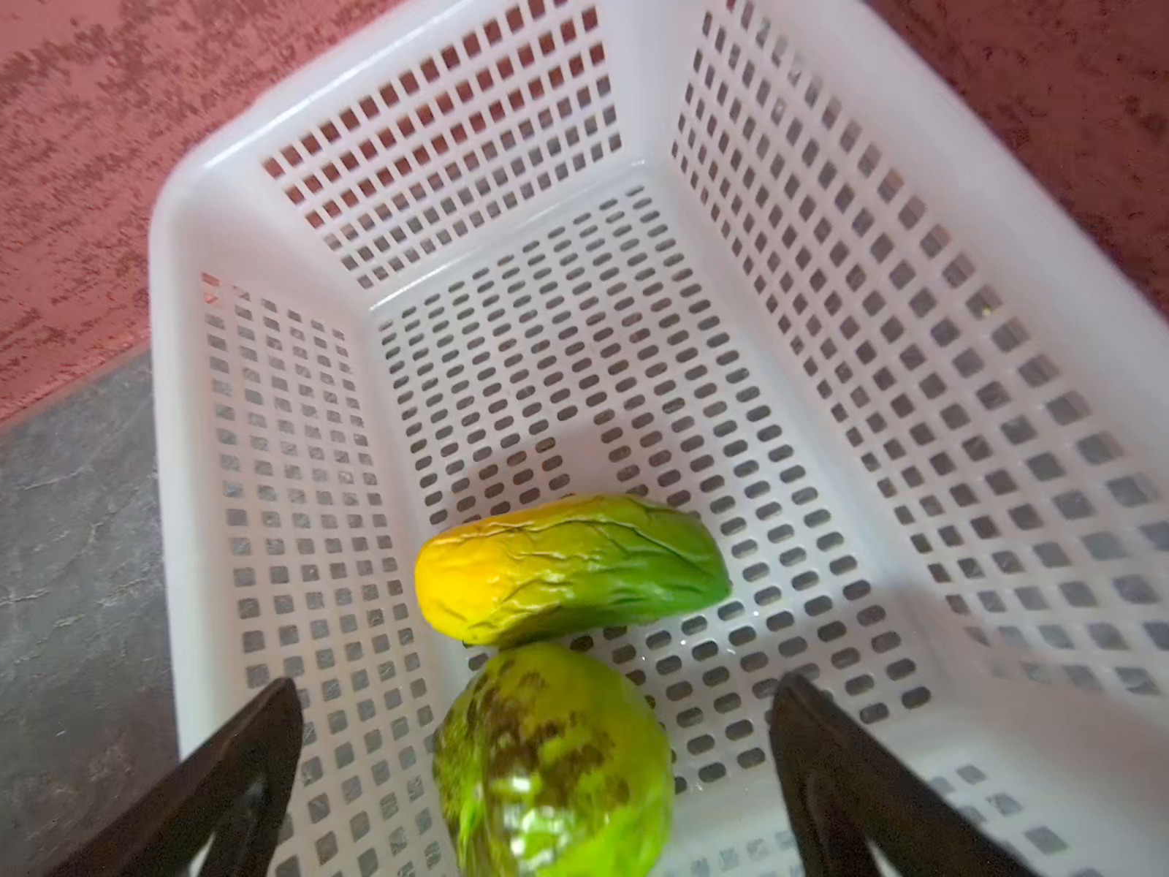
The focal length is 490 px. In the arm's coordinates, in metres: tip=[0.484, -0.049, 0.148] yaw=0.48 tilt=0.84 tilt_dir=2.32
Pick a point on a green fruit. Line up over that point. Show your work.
Green fruit: pixel (557, 758)
Where the gripper would land: (593, 674)
Error right in the image ≈ -0.008 m
Error up in the image ≈ -0.018 m
Image right, in the arm's axes = (cos(yaw), sin(yaw)) = (cos(0.48), sin(0.48)) = (0.887, 0.462)
Image up, in the arm's axes = (-sin(yaw), cos(yaw)) = (-0.462, 0.887)
Move = error right × image right + error up × image up = -0.008 × (0.887, 0.462) + (-0.018) × (-0.462, 0.887) = (0.001, -0.020) m
Goal = tip + move = (0.484, -0.049) + (0.001, -0.020) = (0.485, -0.069) m
Distance to move = √(0.001² + (-0.020)²) = 0.02002 m
Lined up before moving (within 0.02 m)? 0.02002 ≥ 0.02, so no
